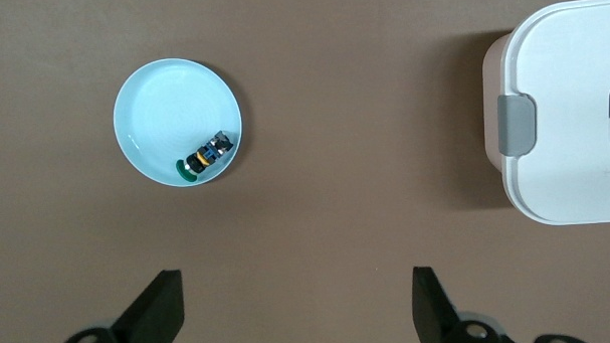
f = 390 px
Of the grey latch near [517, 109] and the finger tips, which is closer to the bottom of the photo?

The finger tips.

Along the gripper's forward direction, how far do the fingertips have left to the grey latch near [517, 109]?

Around 0.239 metres.

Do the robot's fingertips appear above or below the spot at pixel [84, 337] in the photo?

Above.

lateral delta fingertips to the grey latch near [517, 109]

Right by 0.207 metres.

